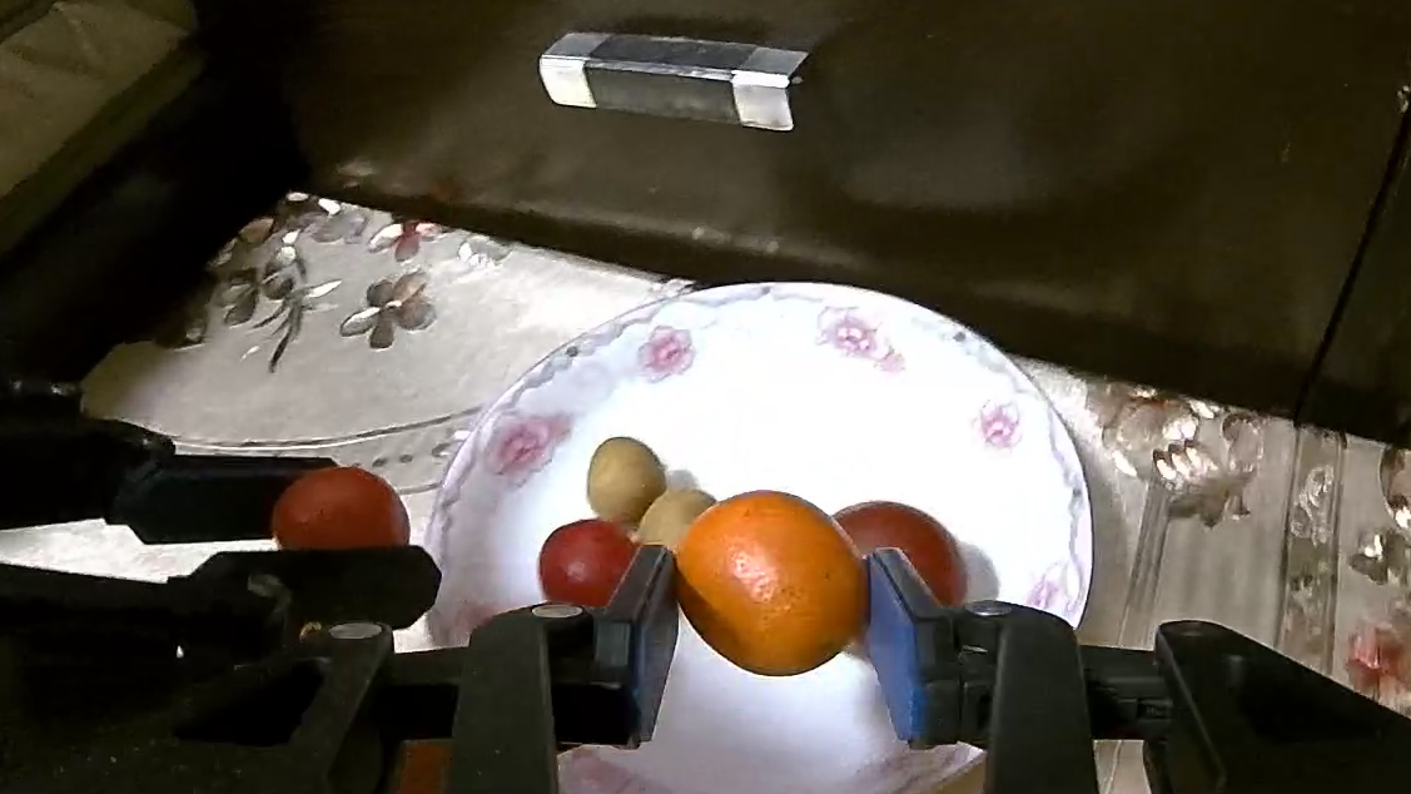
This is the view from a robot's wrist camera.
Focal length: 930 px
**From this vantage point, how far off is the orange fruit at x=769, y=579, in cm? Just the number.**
12.7

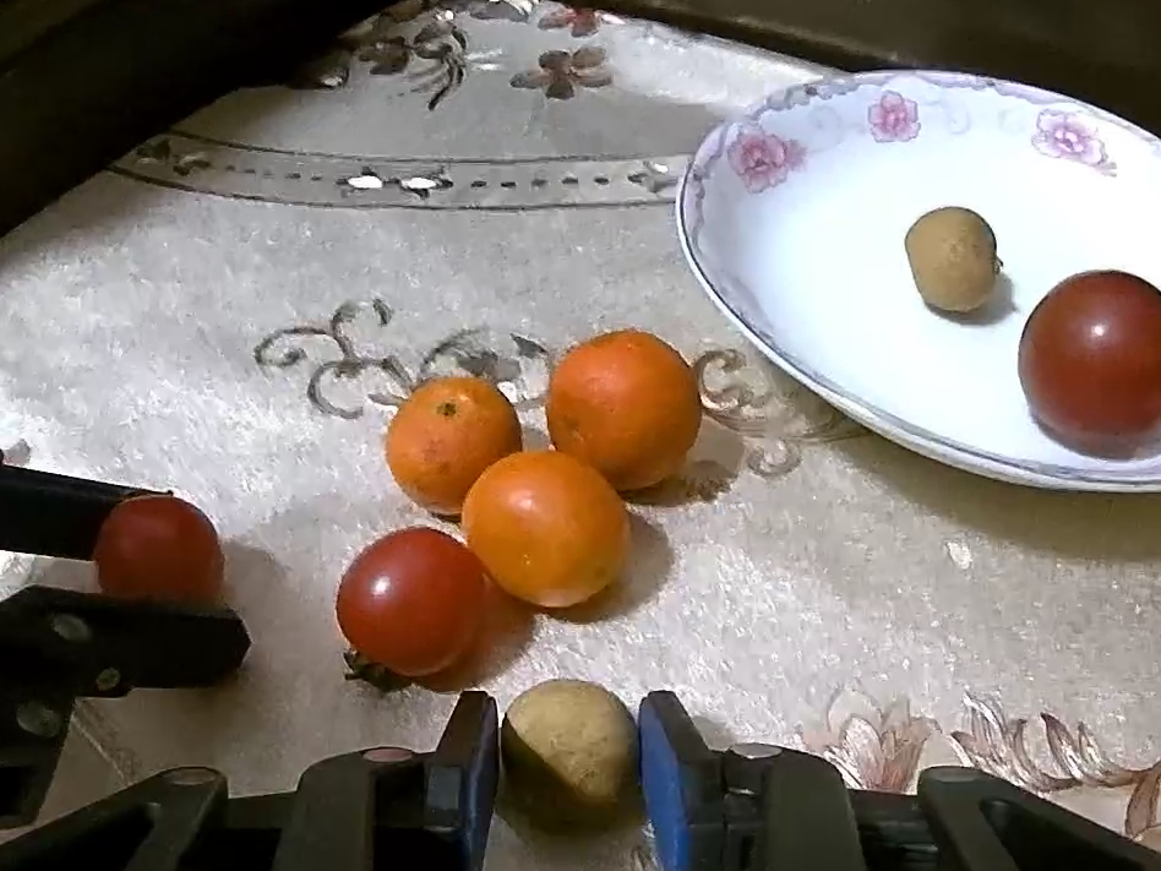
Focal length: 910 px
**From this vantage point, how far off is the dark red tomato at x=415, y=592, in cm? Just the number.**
16.7

